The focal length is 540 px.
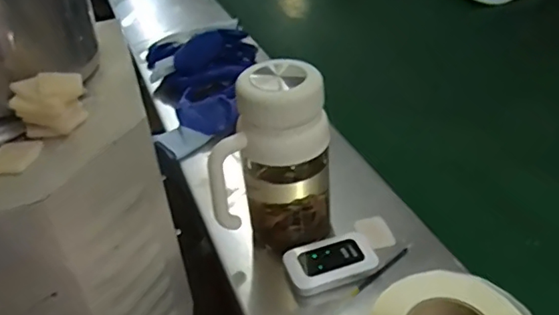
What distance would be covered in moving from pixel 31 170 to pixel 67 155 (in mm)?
34

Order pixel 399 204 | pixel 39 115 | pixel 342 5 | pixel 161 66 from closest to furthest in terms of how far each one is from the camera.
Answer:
pixel 39 115, pixel 399 204, pixel 161 66, pixel 342 5

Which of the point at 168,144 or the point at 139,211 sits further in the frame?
the point at 168,144

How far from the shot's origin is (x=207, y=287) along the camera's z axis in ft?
4.298

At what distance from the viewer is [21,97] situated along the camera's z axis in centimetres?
50.7

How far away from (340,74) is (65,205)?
1.200 meters

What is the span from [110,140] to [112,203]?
65mm

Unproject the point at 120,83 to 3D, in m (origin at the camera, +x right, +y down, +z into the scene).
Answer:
(-0.181, -0.084, 0.611)

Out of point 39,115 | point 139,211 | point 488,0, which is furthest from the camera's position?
point 488,0

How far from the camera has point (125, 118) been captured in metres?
0.547

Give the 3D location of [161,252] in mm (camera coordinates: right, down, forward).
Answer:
(-140, 112, 635)

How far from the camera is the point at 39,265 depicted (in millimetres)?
493

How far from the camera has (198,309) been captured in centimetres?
130.6

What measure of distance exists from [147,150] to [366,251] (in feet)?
0.861

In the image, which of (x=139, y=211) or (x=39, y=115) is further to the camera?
(x=139, y=211)

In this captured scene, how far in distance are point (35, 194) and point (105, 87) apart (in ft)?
0.598

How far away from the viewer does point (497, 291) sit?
50.0cm

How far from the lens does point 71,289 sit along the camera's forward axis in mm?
530

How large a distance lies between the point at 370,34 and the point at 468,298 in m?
1.128

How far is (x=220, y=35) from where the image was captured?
96.6cm

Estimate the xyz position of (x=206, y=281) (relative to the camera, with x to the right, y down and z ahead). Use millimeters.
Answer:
(-179, 304, 1313)

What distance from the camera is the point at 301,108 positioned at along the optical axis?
1.713 ft
